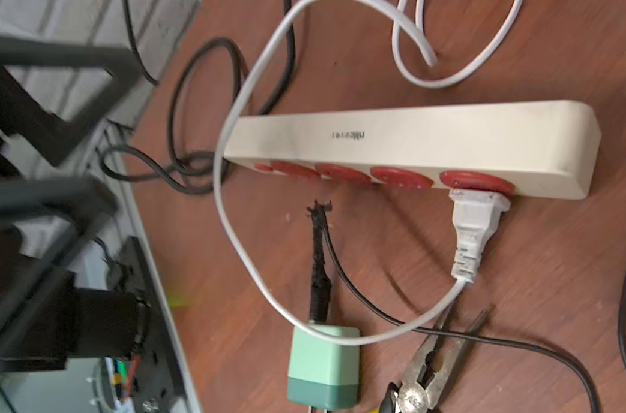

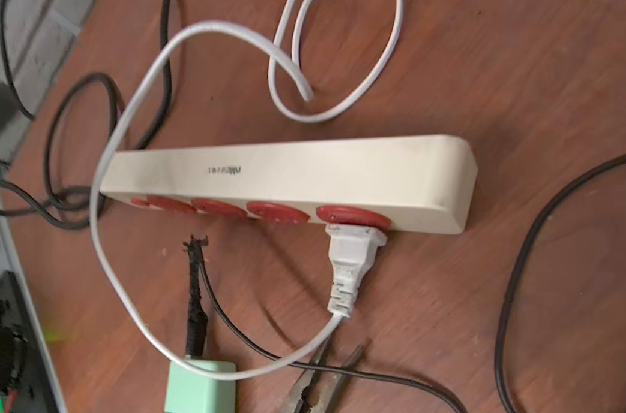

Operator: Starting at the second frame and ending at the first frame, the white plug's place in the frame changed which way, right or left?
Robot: Right
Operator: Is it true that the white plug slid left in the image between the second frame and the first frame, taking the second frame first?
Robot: No
